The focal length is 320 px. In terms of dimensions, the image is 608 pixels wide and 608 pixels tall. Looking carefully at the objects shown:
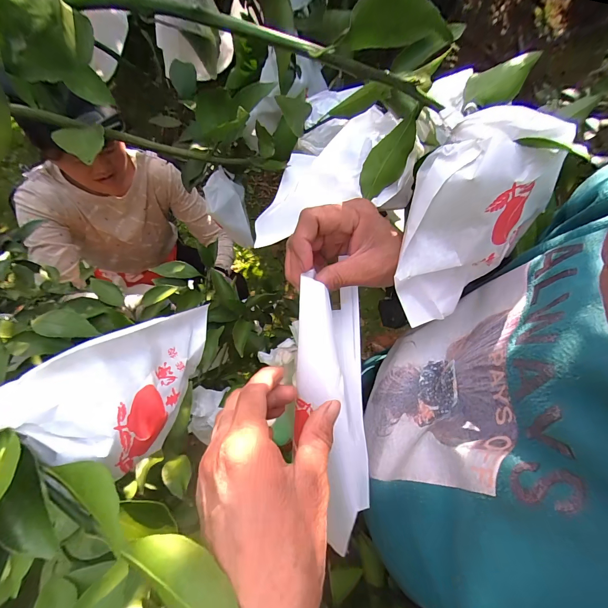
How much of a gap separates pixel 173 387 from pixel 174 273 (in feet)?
0.916

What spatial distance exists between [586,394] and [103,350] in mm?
252

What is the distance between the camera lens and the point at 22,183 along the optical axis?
0.671 meters

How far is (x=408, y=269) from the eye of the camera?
0.242 meters

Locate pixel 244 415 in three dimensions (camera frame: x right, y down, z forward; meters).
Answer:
(-0.033, 0.063, 0.179)

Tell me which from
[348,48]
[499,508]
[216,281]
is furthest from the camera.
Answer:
[216,281]

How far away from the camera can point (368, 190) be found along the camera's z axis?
0.844ft

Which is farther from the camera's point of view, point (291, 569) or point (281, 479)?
point (281, 479)

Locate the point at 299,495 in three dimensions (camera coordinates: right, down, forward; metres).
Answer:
(-0.002, 0.095, 0.158)

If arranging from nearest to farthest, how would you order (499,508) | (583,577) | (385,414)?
(583,577) → (499,508) → (385,414)

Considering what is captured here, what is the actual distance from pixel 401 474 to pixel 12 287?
63.4 cm

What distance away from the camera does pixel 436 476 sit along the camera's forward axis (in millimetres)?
210

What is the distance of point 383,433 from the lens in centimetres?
27.6

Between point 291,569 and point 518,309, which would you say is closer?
point 291,569

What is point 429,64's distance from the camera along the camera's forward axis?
0.256 meters

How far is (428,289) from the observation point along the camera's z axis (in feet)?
0.835

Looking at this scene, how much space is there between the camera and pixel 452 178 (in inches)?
8.11

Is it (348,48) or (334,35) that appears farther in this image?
(334,35)

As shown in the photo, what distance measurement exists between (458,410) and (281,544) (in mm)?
155

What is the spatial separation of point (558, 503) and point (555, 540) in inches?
0.63

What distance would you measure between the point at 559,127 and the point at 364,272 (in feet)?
0.485

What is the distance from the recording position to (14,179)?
66.0cm

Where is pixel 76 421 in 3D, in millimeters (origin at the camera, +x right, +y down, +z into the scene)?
(-118, 61, 164)
